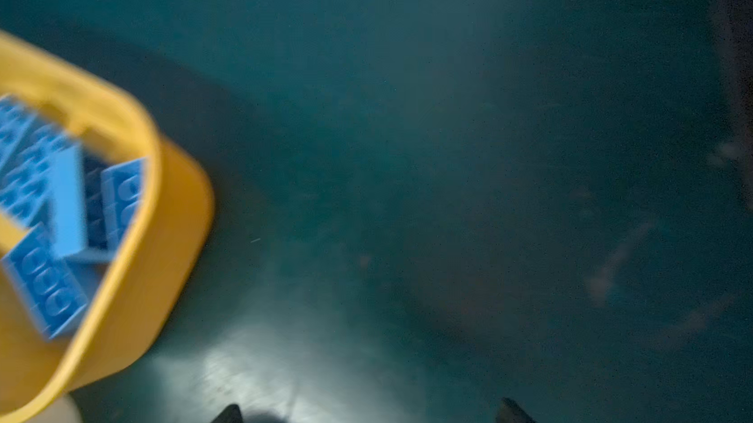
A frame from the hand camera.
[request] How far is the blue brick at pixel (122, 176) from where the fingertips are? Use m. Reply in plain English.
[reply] Roughly 0.208 m.
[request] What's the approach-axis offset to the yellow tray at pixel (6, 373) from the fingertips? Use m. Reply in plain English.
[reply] Something like 0.056 m.
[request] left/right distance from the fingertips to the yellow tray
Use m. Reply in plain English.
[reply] 0.188 m to the left to line up with the yellow tray.
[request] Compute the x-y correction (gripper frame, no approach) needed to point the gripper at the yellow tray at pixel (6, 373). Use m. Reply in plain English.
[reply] The sideways and vertical offset from the gripper's axis to the yellow tray at pixel (6, 373) is 0.188 m to the left and 0.041 m down.
